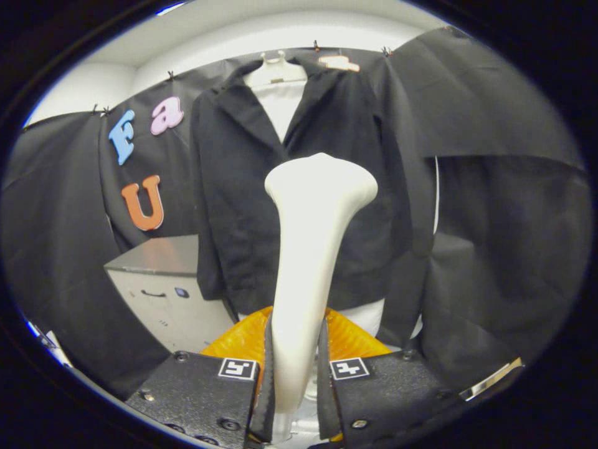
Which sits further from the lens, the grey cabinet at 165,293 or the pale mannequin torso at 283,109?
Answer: The grey cabinet
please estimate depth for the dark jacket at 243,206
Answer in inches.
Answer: 14.2 inches
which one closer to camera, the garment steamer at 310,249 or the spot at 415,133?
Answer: The garment steamer at 310,249
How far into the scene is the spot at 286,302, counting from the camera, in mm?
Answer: 114 millimetres
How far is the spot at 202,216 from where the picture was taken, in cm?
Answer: 37.8 centimetres
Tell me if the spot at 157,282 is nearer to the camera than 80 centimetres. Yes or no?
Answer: Yes
